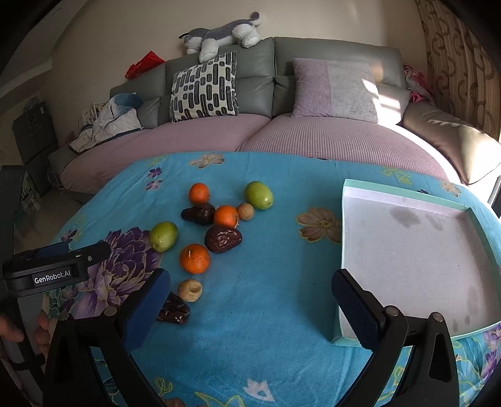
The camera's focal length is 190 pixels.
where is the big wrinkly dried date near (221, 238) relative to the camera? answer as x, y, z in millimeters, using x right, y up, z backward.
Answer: (-32, -26, -219)
